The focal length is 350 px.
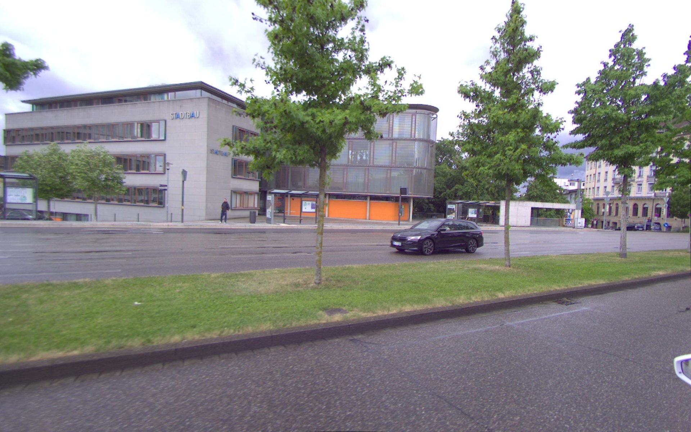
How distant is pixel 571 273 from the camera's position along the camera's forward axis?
869 centimetres

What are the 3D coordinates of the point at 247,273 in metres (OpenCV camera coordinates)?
(-2.27, 1.17, 7.96)

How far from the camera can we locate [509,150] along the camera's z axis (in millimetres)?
9604

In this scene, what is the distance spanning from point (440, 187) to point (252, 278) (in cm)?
5173

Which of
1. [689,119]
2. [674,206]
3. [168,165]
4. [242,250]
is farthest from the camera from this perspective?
[674,206]

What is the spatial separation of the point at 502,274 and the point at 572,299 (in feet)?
5.85

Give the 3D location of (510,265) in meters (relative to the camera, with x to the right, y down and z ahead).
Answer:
(4.53, 1.25, 9.86)

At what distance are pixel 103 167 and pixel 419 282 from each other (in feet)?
96.3

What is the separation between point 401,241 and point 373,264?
5418mm

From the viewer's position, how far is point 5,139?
45176 mm

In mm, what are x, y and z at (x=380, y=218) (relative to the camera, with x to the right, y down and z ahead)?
(4008, -38, 43980)

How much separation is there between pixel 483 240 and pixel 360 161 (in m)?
29.0

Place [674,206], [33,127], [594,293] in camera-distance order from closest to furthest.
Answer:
[594,293] < [33,127] < [674,206]

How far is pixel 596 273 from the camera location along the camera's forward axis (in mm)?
8659

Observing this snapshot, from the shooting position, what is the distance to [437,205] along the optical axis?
5808cm

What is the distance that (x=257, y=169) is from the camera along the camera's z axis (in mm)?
6815

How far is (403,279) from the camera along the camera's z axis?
7339 mm

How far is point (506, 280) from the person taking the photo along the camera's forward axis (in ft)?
24.2

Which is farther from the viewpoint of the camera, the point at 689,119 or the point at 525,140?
the point at 689,119

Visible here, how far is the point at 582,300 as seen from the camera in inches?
258

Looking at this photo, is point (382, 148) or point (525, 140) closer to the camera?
point (525, 140)

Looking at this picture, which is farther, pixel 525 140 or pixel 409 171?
pixel 409 171

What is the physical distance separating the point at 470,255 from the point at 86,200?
141 ft
